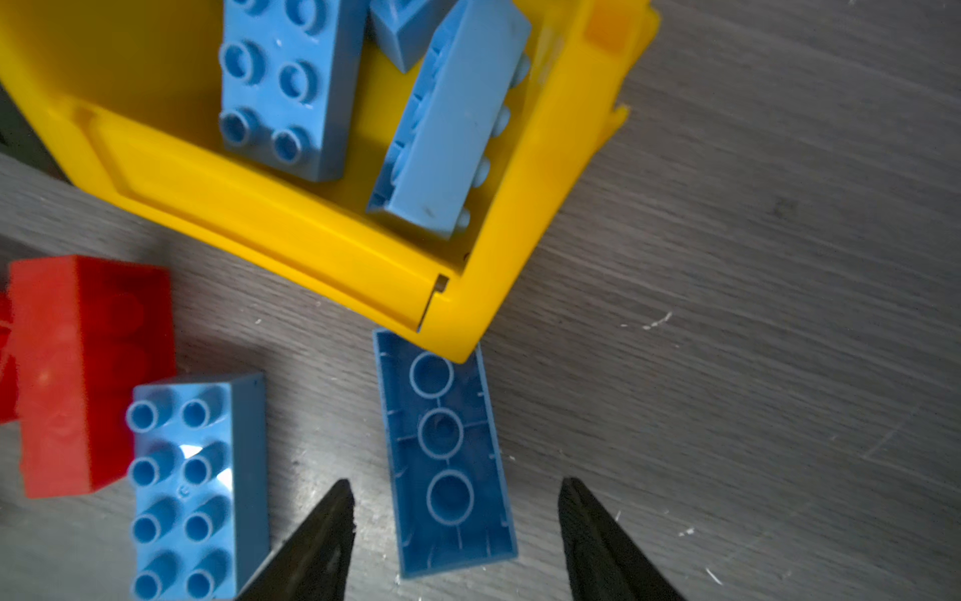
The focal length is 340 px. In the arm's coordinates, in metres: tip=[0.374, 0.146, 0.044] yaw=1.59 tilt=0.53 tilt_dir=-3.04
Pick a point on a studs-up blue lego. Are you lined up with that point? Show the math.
Studs-up blue lego: pixel (195, 420)
Spot straight below the gripper: (456, 493)
Error right in the image: about -0.082 m
Error up in the image: about 0.017 m
Image right, in the arm's axes = (cos(yaw), sin(yaw)) = (cos(1.59), sin(1.59)) = (-0.019, 1.000)
Image up, in the arm's axes = (-sin(yaw), cos(yaw)) = (-1.000, -0.019)
Move = error right * image right + error up * image up = -0.082 * (-0.019, 1.000) + 0.017 * (-1.000, -0.019) = (-0.015, -0.082) m
Goal = tip + move = (0.374, 0.146) + (-0.015, -0.082) = (0.359, 0.064) m
Distance to move = sqrt((-0.015)^2 + (-0.082)^2) = 0.083 m
Lined up (within 0.02 m)? 0.083 >= 0.02, so no
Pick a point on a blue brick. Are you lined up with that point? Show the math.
Blue brick: pixel (405, 21)
Spot straight below the gripper: (456, 493)
Error right in the image: about -0.015 m
Error up in the image: about 0.131 m
Image right, in the arm's axes = (cos(yaw), sin(yaw)) = (cos(1.59), sin(1.59)) = (-0.019, 1.000)
Image up, in the arm's axes = (-sin(yaw), cos(yaw)) = (-1.000, -0.019)
Move = error right * image right + error up * image up = -0.015 * (-0.019, 1.000) + 0.131 * (-1.000, -0.019) = (-0.131, -0.017) m
Goal = tip + move = (0.374, 0.146) + (-0.131, -0.017) = (0.243, 0.129) m
Distance to move = sqrt((-0.131)^2 + (-0.017)^2) = 0.132 m
Lined up (within 0.02 m)? 0.132 >= 0.02, so no
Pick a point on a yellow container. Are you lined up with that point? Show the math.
Yellow container: pixel (108, 67)
Spot straight below the gripper: (456, 493)
Error right in the image: about -0.083 m
Error up in the image: about 0.104 m
Image right, in the arm's axes = (cos(yaw), sin(yaw)) = (cos(1.59), sin(1.59)) = (-0.019, 1.000)
Image up, in the arm's axes = (-sin(yaw), cos(yaw)) = (-1.000, -0.019)
Move = error right * image right + error up * image up = -0.083 * (-0.019, 1.000) + 0.104 * (-1.000, -0.019) = (-0.102, -0.085) m
Goal = tip + move = (0.374, 0.146) + (-0.102, -0.085) = (0.272, 0.061) m
Distance to move = sqrt((-0.102)^2 + (-0.085)^2) = 0.133 m
Lined up (within 0.02 m)? 0.133 >= 0.02, so no
